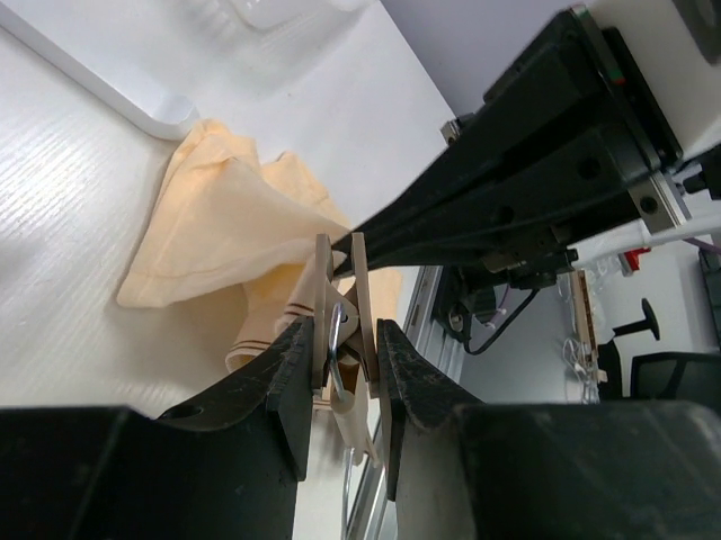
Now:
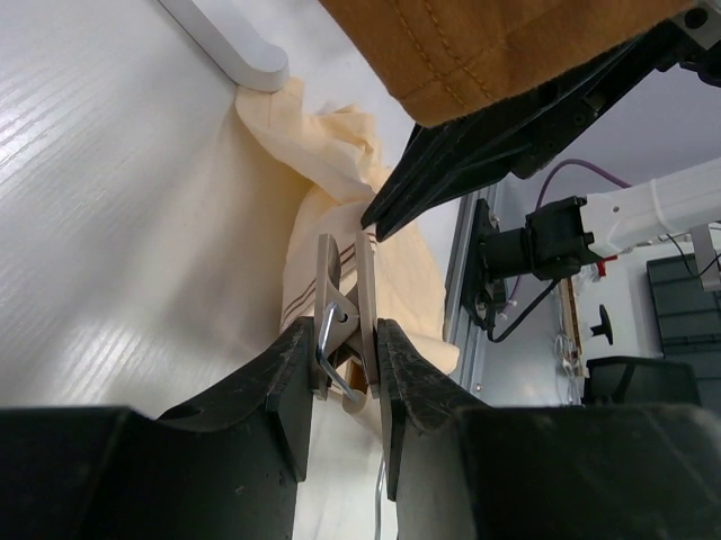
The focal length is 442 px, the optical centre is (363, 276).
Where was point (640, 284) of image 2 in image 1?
[692, 273]
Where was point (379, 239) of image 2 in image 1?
moved
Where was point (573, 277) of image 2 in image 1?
[591, 276]
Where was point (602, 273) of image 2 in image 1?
[634, 267]
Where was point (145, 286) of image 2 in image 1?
[41, 336]
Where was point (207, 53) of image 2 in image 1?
[115, 111]
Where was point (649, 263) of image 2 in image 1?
[701, 252]
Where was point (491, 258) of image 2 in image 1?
[471, 266]
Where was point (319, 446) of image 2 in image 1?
hidden
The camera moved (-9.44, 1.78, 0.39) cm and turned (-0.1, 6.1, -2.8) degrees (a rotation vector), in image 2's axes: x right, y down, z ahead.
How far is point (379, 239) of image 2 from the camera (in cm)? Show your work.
Match in image 1: it moved, so can't triangulate
Depth ≈ 17.9 cm
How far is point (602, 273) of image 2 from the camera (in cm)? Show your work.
Match in image 1: (634, 267)
Lens distortion: small
Corrected for the turn = (634, 267) rotated by (0.1, -6.1, 2.8) degrees = (573, 278)
Disparity in x = 573 − 602 = -29 px
Pixels from centre = 573 − 363 = 210 px
Depth = (focal length × move right − pixels from centre × move ahead) ÷ disparity = (442 × (-9.44) − 210 × 0.39) ÷ (-29) = (-4172.48 − 81.9) ÷ (-29) = -4254.38 ÷ (-29) = 146.7 cm
